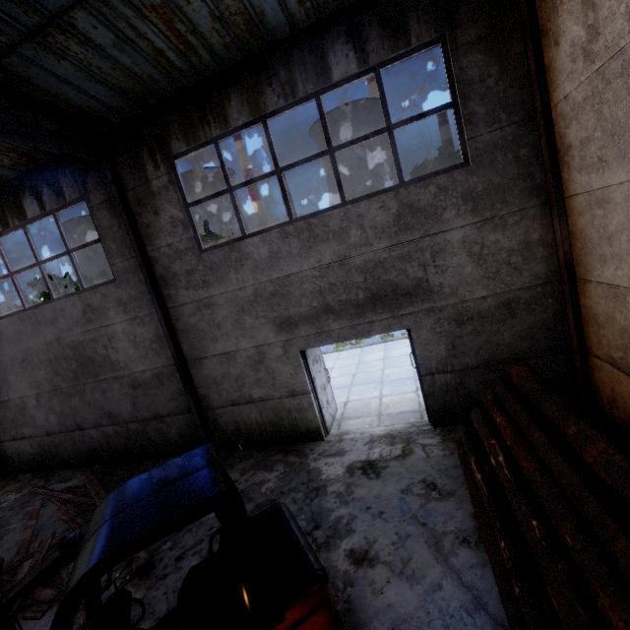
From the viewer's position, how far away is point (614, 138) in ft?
12.3

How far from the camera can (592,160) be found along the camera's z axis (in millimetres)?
4234

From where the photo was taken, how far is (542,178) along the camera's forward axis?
5180 millimetres

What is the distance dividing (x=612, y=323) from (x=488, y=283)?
1.78 metres

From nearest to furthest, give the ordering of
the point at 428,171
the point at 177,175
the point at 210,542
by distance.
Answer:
the point at 210,542 < the point at 177,175 < the point at 428,171

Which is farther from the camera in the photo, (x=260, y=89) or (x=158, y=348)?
(x=158, y=348)

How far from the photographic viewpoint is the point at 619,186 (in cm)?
385

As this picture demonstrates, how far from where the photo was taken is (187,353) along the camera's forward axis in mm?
7613

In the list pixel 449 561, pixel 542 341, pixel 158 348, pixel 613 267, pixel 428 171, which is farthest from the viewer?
pixel 428 171

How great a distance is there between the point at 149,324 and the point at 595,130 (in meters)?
8.86

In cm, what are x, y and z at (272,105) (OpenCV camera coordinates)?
(-81, -393, 592)

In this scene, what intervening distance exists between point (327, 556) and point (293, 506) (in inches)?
48.4

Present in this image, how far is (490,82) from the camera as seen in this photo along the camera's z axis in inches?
199

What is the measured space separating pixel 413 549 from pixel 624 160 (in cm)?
542

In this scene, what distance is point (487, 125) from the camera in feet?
17.1

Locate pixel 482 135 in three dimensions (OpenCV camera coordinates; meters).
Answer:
(2.79, -2.99, 5.24)

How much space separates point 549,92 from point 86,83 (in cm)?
768

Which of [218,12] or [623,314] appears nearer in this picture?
[623,314]

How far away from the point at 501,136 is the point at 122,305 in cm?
866

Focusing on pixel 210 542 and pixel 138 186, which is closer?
pixel 210 542

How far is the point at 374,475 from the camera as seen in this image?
5.67 metres

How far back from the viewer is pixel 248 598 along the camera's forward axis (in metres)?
2.83

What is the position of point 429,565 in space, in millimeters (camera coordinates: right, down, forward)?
(1414, 3088, 3883)
